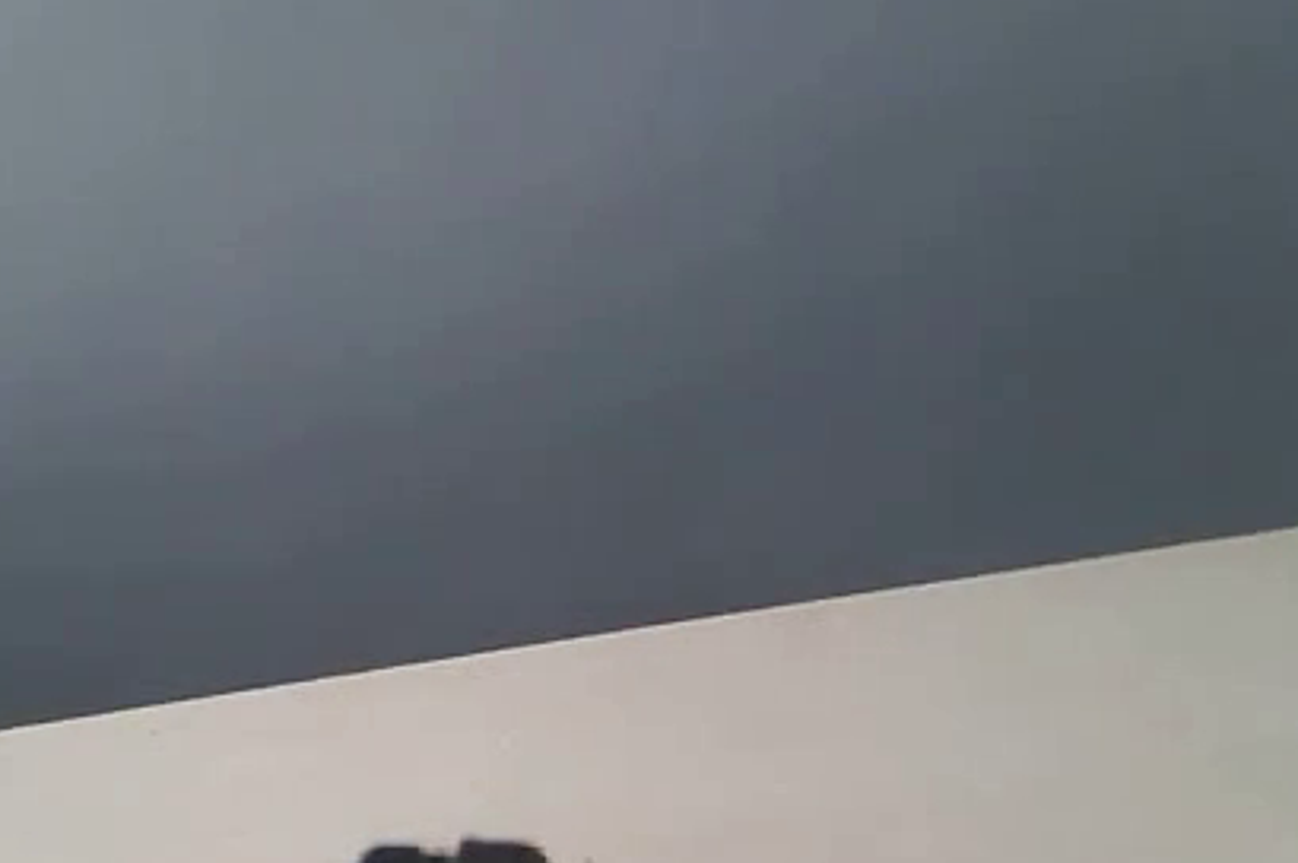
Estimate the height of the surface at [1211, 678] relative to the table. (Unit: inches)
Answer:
0.0 inches.
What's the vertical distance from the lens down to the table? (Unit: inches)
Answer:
14.4 inches.
